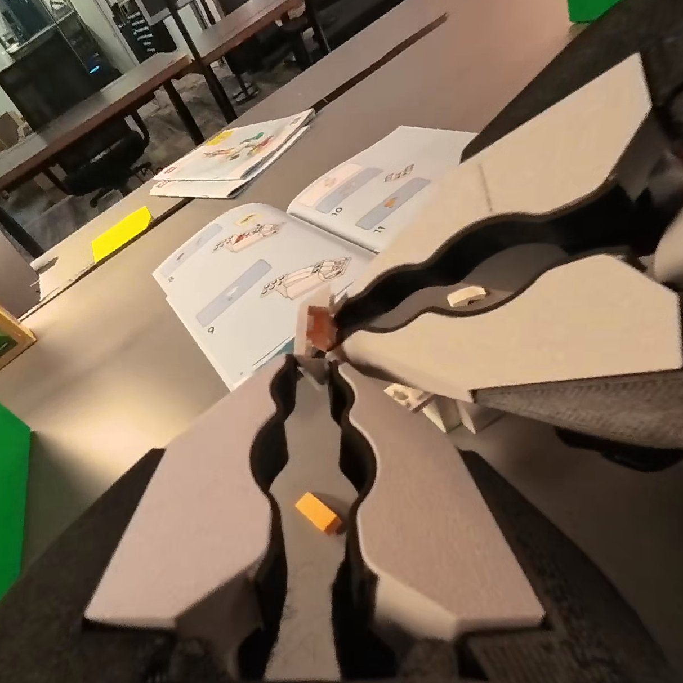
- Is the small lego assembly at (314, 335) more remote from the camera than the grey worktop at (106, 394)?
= nope
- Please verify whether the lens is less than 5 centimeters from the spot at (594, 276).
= nope
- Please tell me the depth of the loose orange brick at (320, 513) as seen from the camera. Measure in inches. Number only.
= 6.6
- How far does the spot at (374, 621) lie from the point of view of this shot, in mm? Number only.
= 70
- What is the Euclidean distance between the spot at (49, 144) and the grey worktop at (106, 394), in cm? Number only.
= 217.7
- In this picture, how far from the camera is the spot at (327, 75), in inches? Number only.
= 24.6
